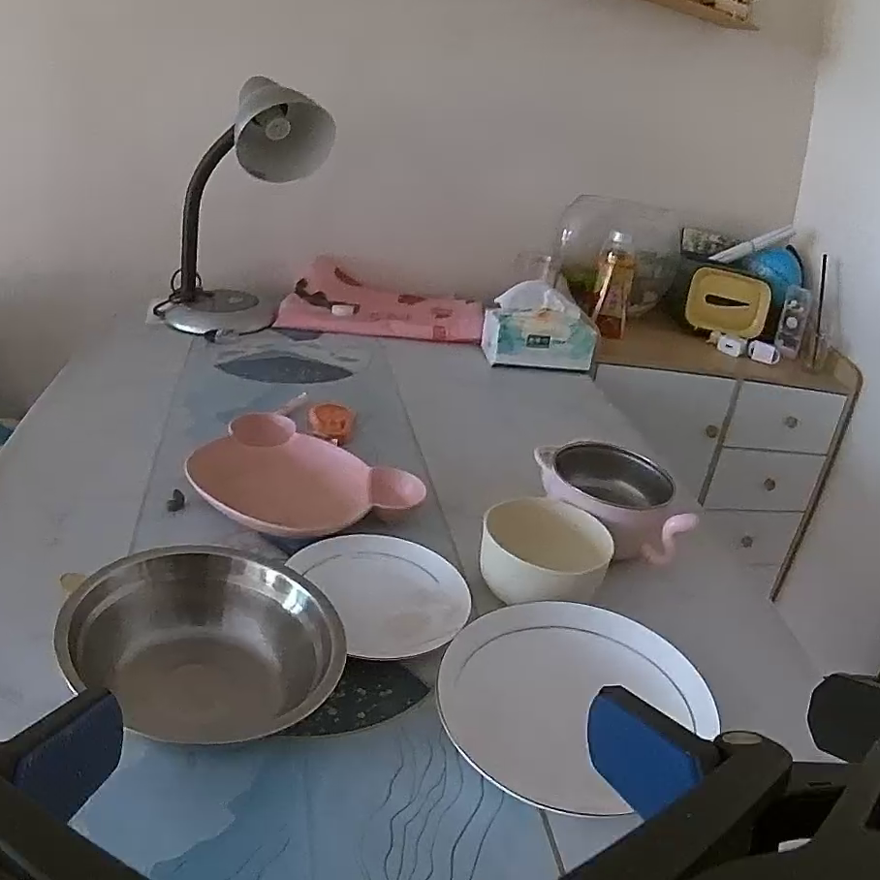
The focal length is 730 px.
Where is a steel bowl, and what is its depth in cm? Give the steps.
Position in the image: (201, 641)
Edge pixels: (55, 645), (344, 645)
Apparent span = 344 - 55 = 289 px
Real span ≈ 18.5 cm
Depth = focal length * real span / apparent span = 730 * 18.5 / 289 = 46.7 cm
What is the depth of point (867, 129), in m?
1.005
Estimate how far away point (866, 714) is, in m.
0.133
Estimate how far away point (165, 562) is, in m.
0.515
